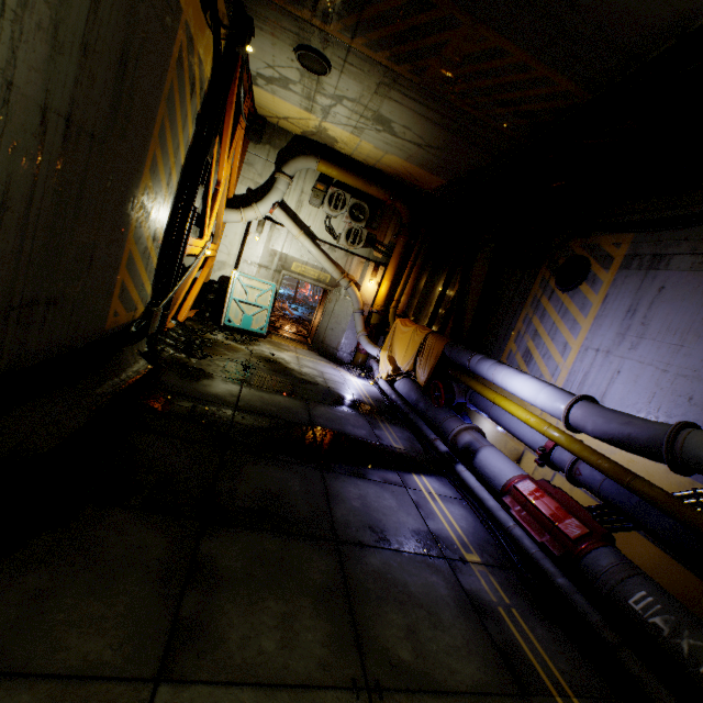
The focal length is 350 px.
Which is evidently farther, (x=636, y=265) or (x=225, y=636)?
(x=636, y=265)

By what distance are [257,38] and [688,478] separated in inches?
443

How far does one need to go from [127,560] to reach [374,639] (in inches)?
87.4

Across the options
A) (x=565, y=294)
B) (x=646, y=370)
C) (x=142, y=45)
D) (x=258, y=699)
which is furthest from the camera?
(x=565, y=294)

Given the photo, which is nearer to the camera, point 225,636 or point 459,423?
point 225,636

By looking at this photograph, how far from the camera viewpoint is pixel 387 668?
2.87 m

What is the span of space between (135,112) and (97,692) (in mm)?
5418

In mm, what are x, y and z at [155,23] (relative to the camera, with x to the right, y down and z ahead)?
(-2236, -3739, 4008)

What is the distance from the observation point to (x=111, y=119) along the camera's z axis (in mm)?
3752

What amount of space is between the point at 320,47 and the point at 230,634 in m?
9.55

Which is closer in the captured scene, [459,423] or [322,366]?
[459,423]

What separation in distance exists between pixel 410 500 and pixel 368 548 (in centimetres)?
159

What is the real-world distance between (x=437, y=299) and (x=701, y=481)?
9190mm

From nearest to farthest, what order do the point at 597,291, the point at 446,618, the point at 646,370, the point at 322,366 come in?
the point at 446,618 → the point at 646,370 → the point at 597,291 → the point at 322,366

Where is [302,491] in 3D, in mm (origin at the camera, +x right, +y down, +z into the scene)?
(-665, 1905, 4781)

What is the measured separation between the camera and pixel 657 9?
13.9 feet

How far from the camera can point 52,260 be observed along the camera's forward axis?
11.5 ft

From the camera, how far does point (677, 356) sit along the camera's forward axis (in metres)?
5.41

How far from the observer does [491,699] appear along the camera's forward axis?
2932mm

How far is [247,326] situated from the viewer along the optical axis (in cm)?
1245

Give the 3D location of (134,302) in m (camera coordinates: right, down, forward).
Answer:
(-3.76, -0.85, 6.09)

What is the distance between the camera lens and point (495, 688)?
304cm

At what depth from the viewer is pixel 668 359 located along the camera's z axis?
18.1 feet
